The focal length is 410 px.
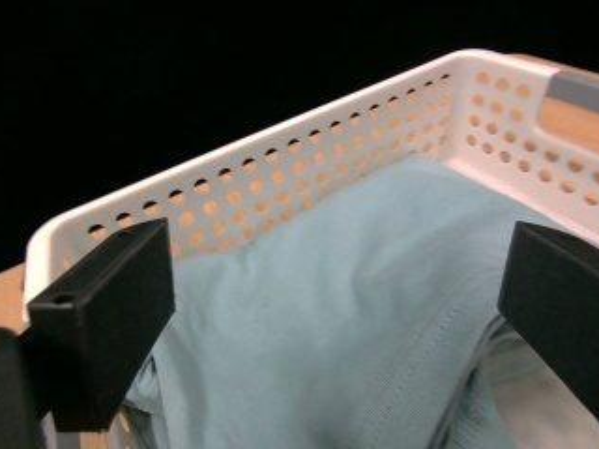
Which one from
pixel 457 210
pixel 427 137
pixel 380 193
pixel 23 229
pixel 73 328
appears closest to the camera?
pixel 73 328

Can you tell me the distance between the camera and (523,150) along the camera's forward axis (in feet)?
0.875

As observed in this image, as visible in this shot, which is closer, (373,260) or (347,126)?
(373,260)

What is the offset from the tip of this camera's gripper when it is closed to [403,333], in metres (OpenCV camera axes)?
(0.034, 0.037, 0.051)

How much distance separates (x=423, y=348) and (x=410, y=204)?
0.325ft

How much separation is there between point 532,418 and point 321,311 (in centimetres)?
10.2

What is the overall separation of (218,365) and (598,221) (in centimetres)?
22.9

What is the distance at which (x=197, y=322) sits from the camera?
19.3 cm

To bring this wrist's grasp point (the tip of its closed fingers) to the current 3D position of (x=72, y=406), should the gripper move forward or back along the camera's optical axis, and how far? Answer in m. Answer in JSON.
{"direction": "back", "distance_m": 0.047}

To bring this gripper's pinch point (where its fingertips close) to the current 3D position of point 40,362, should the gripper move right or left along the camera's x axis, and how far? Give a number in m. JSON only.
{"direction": "left", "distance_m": 0.048}

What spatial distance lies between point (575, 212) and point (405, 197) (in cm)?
10.8

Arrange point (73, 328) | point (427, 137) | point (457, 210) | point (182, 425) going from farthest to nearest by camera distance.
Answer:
point (427, 137) → point (457, 210) → point (182, 425) → point (73, 328)

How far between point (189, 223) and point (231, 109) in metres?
0.741

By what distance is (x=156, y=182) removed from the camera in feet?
0.704

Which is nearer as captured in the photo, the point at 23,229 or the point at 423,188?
the point at 423,188

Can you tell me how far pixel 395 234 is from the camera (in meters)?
0.215

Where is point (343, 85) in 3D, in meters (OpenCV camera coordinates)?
(0.110, -0.350, 1.020)

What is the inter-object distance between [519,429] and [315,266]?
11.6 centimetres

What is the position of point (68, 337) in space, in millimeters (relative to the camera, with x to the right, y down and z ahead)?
(-36, 18, 62)

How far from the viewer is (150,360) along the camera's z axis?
16.0cm

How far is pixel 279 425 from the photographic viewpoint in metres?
0.154

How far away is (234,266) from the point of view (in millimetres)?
227

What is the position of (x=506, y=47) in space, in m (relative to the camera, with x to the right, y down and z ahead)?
(0.600, -0.514, 1.180)

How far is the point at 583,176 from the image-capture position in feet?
0.781

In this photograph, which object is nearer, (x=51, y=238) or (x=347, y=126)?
(x=51, y=238)

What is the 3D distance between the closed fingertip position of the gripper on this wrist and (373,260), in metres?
0.098

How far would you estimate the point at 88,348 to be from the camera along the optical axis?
0.211ft
